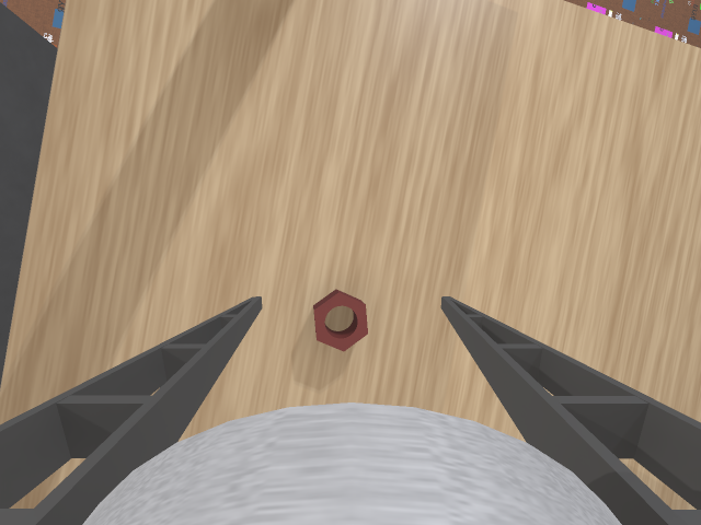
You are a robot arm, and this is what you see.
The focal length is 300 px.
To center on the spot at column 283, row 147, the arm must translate left.
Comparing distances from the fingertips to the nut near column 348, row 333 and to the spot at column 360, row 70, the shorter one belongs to the nut near column 348, row 333.
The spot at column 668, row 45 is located 0.384 m from the end effector's fingertips.
